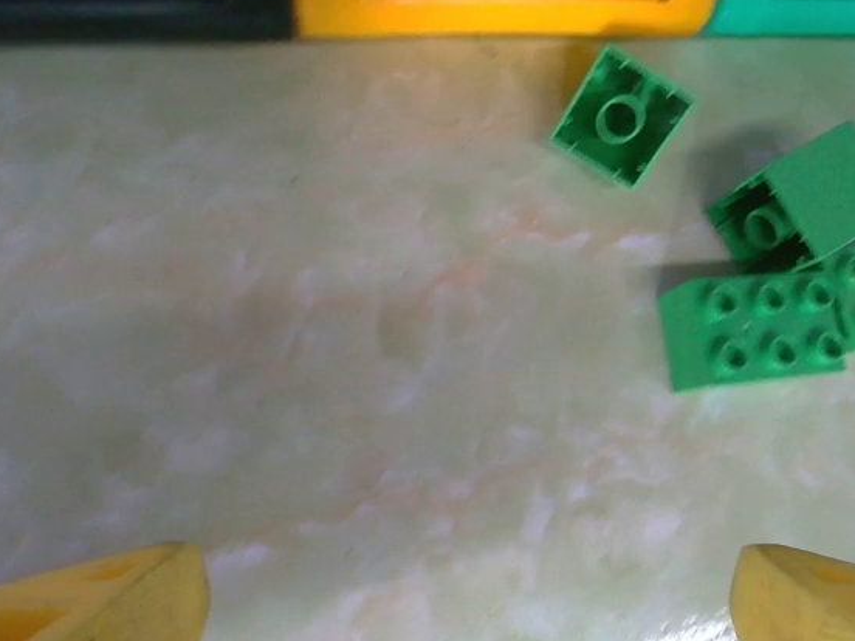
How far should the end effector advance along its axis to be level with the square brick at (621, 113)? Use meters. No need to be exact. The square brick at (621, 113): 0.13 meters.
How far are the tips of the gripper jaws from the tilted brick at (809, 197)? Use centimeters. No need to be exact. 15 centimeters, roughly.
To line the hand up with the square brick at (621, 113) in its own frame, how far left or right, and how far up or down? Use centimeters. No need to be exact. In the end effector's frame, pointing the fingers straight at the square brick at (621, 113) calls for a shift of 5 centimeters to the right and 4 centimeters up.
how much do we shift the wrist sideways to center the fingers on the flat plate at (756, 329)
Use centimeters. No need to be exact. Close to 8 centimeters to the right.
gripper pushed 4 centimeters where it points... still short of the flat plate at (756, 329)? Yes.
